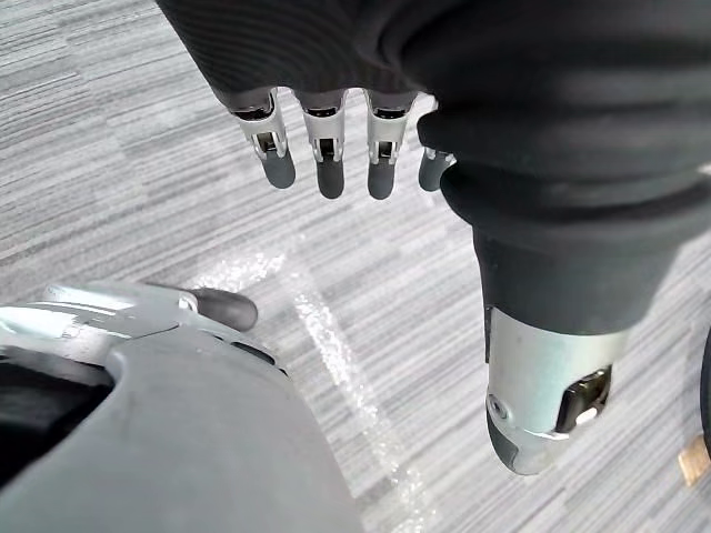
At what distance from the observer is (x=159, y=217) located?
50.8cm

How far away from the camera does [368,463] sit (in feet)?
2.003

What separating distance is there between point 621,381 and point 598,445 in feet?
0.529

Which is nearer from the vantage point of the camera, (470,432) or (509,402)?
(509,402)

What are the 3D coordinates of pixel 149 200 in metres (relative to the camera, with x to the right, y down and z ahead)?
(-0.325, -0.114, 0.505)

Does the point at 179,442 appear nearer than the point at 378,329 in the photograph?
Yes

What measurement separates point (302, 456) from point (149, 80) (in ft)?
1.951

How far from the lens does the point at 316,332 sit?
1.892 ft

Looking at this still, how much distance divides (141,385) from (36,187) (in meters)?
0.500

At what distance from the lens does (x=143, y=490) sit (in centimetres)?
10.6

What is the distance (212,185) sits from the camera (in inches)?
20.78

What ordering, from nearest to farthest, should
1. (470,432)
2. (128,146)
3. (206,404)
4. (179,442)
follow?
1. (179,442)
2. (206,404)
3. (128,146)
4. (470,432)

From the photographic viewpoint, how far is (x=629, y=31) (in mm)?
40

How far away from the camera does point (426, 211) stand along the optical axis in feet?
2.077

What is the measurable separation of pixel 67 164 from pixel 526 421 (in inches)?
25.29

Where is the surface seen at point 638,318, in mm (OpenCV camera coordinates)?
(54, 8, 66)

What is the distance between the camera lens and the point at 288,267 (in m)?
0.561

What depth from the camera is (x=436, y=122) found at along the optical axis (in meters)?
0.065

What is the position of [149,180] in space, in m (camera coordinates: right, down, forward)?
(-0.325, -0.144, 0.506)

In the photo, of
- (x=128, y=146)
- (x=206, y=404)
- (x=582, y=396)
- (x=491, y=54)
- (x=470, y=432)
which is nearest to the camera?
(x=491, y=54)

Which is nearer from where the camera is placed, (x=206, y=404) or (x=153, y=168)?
(x=206, y=404)

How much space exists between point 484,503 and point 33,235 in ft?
2.970

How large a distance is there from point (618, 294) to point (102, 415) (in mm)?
173
